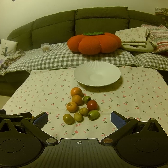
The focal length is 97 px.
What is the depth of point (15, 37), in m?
1.011
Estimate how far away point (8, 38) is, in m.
1.059
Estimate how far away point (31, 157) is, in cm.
3.8
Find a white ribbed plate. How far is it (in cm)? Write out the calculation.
Pixel: (97, 74)
Edge pixels: (73, 74), (120, 74)
Size in pixels = 120 − 73 = 47 px
True size ≈ 20.7 cm
Distance from the camera = focal length × true size / size in pixels = 97 × 20.7 / 47 = 42.7 cm
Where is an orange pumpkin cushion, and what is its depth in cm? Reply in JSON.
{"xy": [94, 42], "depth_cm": 47.7}
